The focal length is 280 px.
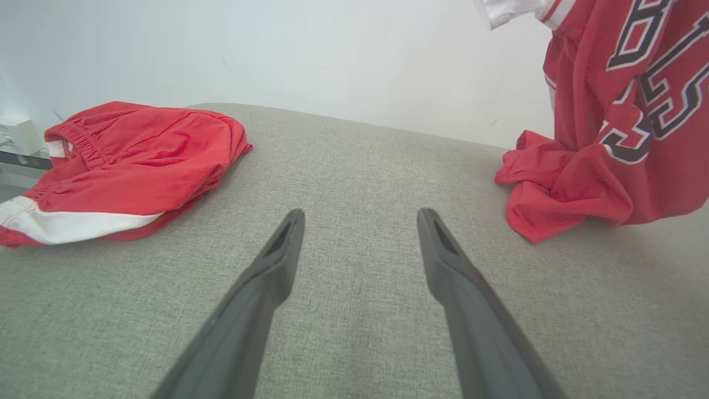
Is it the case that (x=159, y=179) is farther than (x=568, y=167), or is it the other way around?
(x=568, y=167)

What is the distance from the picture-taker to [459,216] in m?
0.264

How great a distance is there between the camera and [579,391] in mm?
161

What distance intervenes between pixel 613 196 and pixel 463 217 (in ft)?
0.405

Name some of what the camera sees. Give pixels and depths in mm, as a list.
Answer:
- garment (618, 117): 211 mm

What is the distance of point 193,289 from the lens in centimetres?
18.3

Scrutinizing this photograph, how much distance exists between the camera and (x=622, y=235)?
27.6cm

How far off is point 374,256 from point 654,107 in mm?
241

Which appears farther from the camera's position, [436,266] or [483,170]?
[483,170]

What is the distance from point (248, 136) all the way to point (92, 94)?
23.17 inches

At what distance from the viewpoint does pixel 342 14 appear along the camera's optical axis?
20.69 inches

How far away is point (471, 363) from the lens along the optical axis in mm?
62

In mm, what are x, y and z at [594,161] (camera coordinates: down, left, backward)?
(-30, -193, -219)

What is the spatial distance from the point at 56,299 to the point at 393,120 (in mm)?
577

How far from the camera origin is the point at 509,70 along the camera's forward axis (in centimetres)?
54.7

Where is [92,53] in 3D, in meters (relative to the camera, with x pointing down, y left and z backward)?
(-0.318, 0.566, -0.598)

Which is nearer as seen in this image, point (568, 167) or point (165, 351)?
point (165, 351)

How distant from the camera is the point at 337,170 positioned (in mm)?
303
